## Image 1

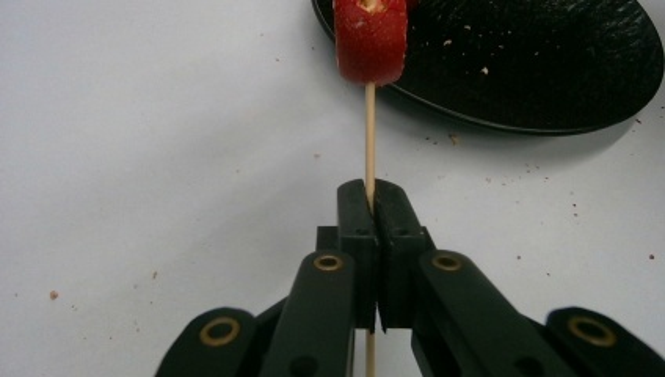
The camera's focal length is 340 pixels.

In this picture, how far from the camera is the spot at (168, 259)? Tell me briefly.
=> It's 13.4 cm away.
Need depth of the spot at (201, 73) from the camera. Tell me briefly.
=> I'd say 18.4 cm.
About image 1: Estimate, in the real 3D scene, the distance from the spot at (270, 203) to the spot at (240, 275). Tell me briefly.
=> Best guess: 3.3 cm.
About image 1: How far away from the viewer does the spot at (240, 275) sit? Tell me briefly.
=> Roughly 13.3 cm from the viewpoint.
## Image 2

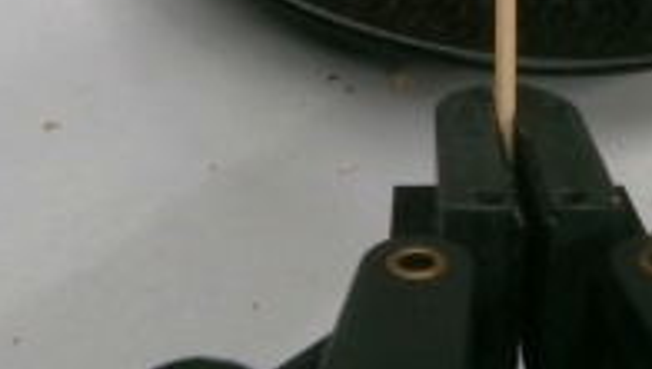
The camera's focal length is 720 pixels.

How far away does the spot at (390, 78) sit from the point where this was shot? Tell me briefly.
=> The camera is 16.0 cm from the spot at (390, 78).
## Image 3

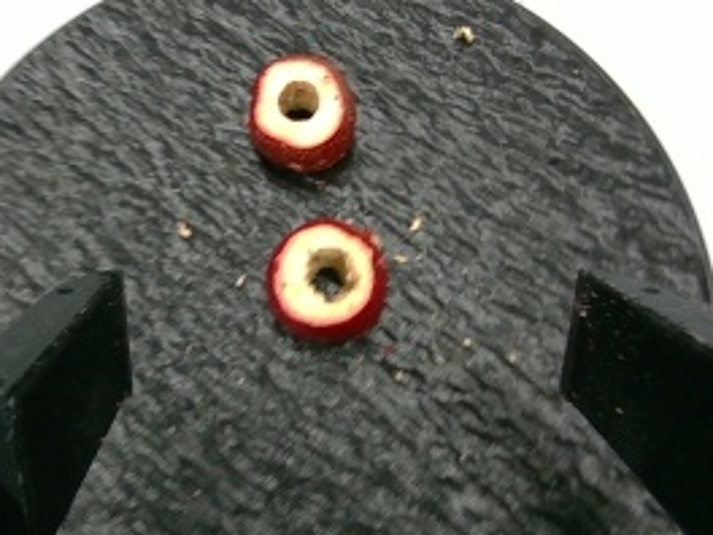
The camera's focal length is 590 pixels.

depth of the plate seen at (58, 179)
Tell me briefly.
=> Looks like 16.2 cm.
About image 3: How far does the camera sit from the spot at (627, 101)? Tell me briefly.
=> 16.0 cm, roughly.
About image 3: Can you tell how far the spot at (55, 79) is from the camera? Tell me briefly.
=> Roughly 16.4 cm from the viewpoint.
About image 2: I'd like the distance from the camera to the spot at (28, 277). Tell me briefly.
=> I'd say 14.0 cm.
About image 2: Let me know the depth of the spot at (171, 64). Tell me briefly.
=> Approximately 16.1 cm.
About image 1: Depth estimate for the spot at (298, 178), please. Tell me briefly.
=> 15.7 cm or so.
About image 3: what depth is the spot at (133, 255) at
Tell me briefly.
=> About 16.2 cm from the camera.
